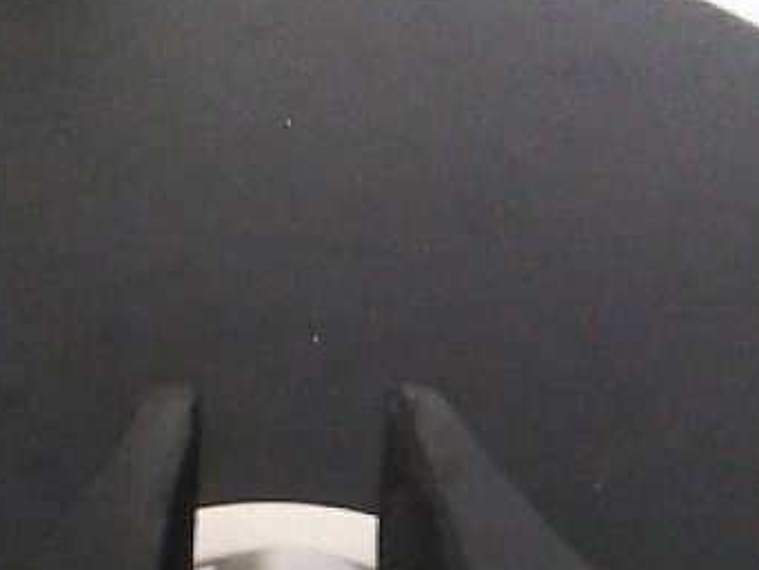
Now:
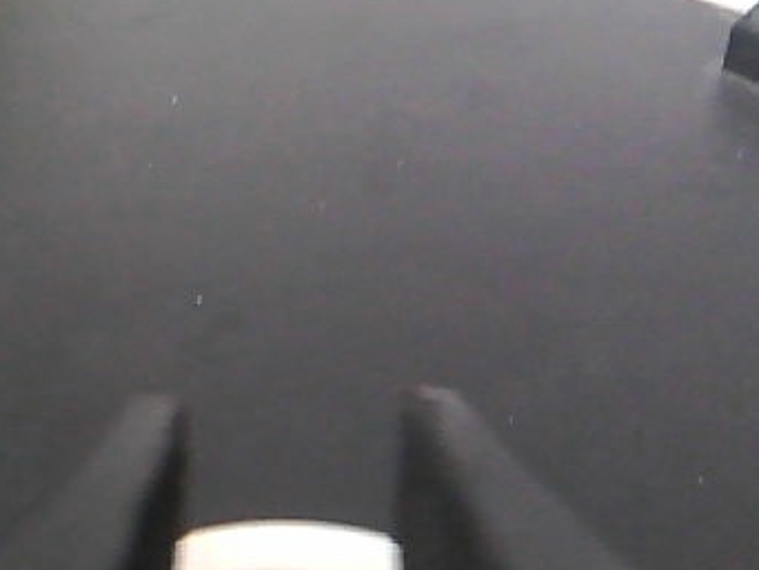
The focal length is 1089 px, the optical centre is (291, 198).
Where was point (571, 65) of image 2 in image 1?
[665, 112]
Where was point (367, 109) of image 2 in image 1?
[468, 146]
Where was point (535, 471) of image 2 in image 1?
[615, 540]
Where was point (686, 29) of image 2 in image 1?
out of view
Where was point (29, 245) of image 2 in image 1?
[161, 266]
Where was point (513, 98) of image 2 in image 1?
[608, 145]
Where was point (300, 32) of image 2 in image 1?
[406, 53]
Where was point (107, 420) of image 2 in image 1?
[236, 451]
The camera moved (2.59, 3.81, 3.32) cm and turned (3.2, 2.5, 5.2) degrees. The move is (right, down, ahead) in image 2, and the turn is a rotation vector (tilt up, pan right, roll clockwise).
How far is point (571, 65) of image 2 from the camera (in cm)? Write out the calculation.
Same point in image 1: (665, 112)
Lens distortion: small
With the camera's turn undone = (665, 112) rotated by (-3.2, -2.5, -5.2) degrees = (605, 143)
Parallax in y = 143 − 65 = 78 px
Pixels from centre = 143 − 198 = -55 px
Depth = (focal length × move down − pixels from centre × move ahead) / parallax = (1089 × 3.81 − (-55) × 3.32) / 78 = (4149.09 − (-182.6)) / 78 = 4331.69 / 78 = 55.5 cm
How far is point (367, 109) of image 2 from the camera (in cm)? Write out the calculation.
Same point in image 1: (468, 146)
Lens distortion: small
With the camera's turn undone = (468, 146) rotated by (-3.2, -2.5, -5.2) degrees = (417, 193)
Parallax in y = 193 − 109 = 84 px
Pixels from centre = 193 − 198 = -5 px
Depth = (focal length × move down − pixels from centre × move ahead) / parallax = (1089 × 3.81 − (-5) × 3.32) / 84 = (4149.09 − (-16.6)) / 84 = 4165.69 / 84 = 49.6 cm
